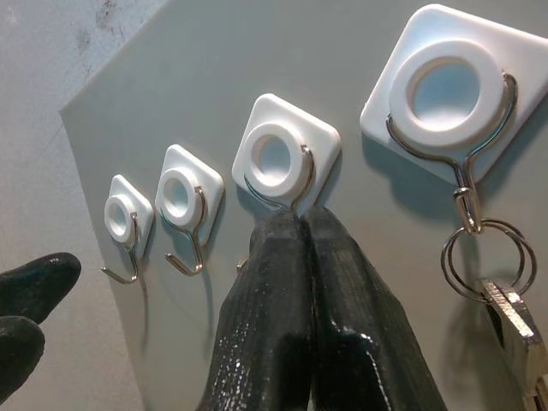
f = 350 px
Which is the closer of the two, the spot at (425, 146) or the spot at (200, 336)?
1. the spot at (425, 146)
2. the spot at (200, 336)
1. the spot at (425, 146)
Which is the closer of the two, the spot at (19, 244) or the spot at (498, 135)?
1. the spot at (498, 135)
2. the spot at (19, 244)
1. the spot at (498, 135)
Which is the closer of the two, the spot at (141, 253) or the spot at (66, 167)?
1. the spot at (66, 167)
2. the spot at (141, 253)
2. the spot at (141, 253)
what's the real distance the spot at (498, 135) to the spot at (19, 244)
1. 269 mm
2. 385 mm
2. 385 mm
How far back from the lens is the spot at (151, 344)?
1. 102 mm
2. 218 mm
2. 218 mm
